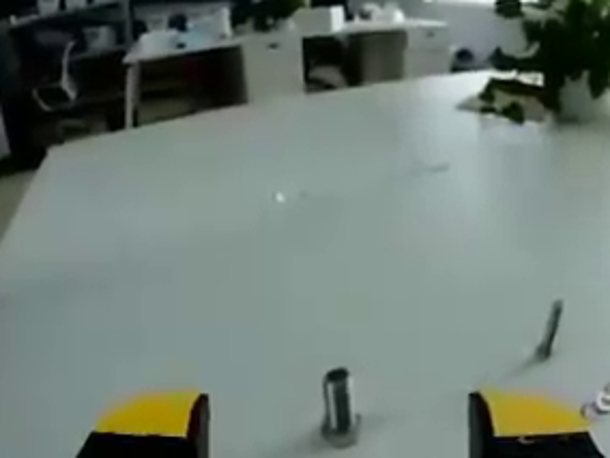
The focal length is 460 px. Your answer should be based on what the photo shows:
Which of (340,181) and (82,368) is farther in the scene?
(340,181)

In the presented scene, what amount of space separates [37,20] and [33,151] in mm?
1986

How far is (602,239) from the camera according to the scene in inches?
18.96

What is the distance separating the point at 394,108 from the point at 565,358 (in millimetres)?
807

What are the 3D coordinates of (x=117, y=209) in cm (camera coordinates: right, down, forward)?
(-30.3, -2.7, 68.8)

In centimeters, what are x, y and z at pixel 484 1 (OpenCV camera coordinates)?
(146.1, -185.5, 318.3)

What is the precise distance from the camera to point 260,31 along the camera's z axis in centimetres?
321.6

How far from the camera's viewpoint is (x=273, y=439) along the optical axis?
31.6 cm

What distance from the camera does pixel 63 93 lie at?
12.741 feet

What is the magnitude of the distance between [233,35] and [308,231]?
292.6cm

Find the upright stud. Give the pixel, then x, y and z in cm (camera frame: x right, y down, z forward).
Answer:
[340,407], at (2.3, 12.1, 29.1)

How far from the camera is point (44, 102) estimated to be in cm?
382.1

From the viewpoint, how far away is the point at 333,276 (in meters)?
0.49

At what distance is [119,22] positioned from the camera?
4.67 metres

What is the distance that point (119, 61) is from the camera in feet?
15.52

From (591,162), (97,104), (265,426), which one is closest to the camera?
(265,426)

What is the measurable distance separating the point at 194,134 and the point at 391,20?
2923 mm

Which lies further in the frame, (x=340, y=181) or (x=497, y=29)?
(x=497, y=29)
